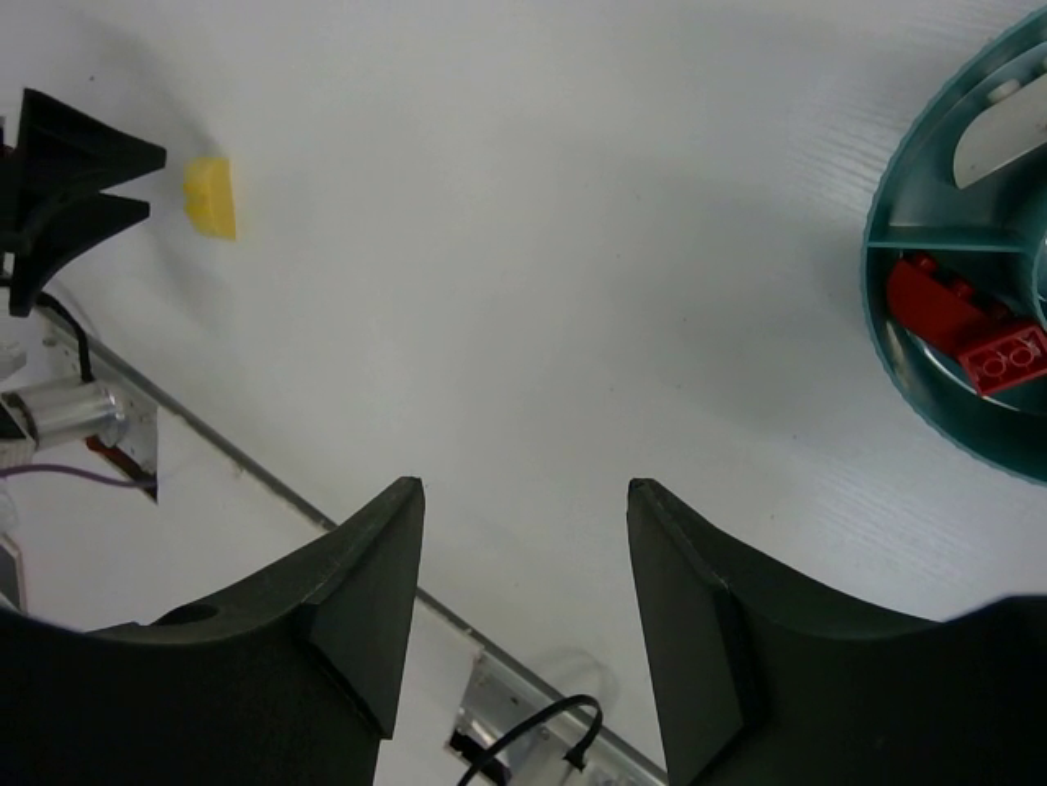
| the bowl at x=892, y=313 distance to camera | 24.0 centimetres |
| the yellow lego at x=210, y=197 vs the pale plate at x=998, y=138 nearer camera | the pale plate |
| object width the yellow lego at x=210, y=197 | 3.9 centimetres |
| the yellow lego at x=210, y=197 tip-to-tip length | 5.8 centimetres |
